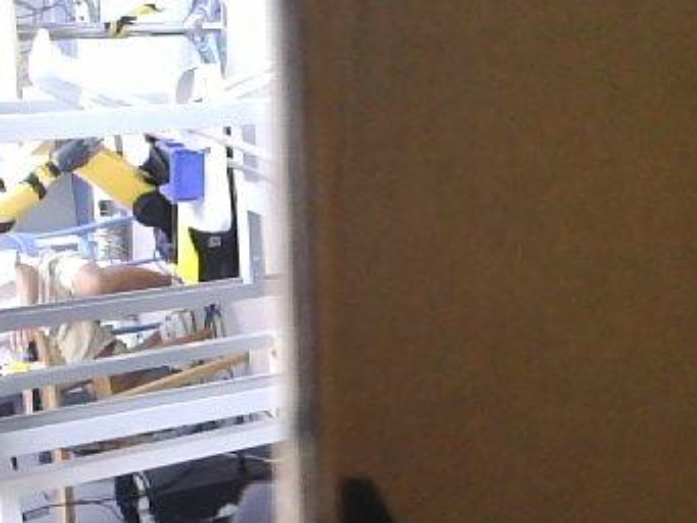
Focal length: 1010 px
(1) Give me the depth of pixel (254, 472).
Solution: approximately 2.33 m
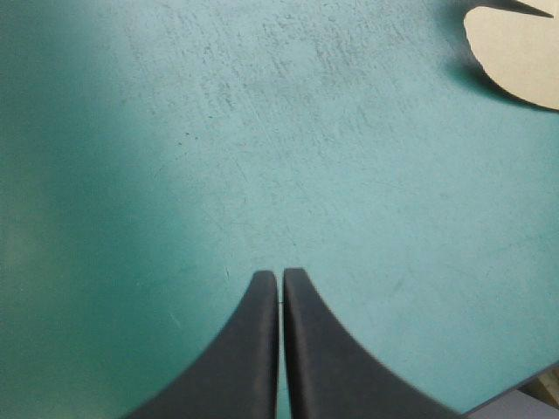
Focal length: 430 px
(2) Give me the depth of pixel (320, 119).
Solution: approximately 0.44 m
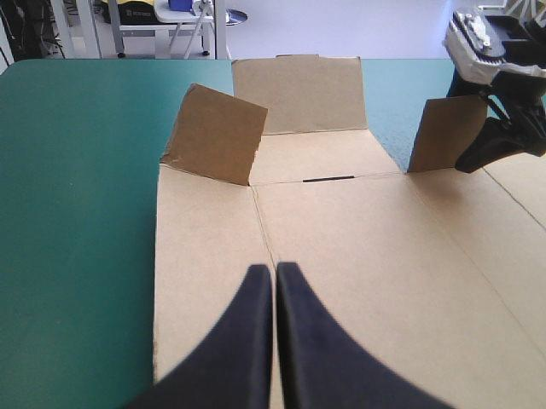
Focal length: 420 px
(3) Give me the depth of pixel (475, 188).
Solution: approximately 0.47 m
